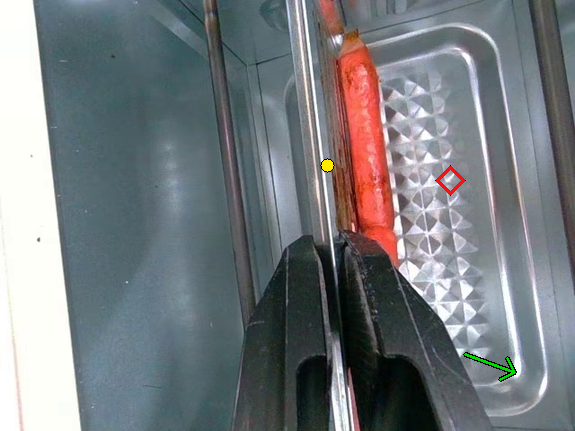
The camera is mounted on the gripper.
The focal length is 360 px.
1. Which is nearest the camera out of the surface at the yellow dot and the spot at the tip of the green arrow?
The surface at the yellow dot.
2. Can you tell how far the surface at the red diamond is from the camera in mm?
Around 238 mm.
